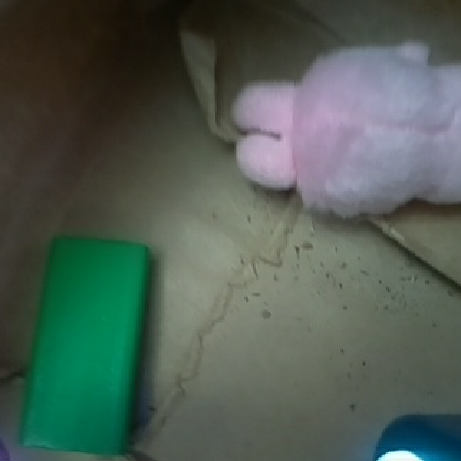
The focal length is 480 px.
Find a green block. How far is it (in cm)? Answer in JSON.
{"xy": [85, 343], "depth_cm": 14.1}
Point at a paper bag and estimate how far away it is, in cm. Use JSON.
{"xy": [349, 359], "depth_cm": 14.8}
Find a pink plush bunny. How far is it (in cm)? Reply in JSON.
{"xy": [398, 129], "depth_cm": 11.3}
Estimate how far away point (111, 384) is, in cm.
13.8
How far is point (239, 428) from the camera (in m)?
0.149
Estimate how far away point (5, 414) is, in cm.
16.0
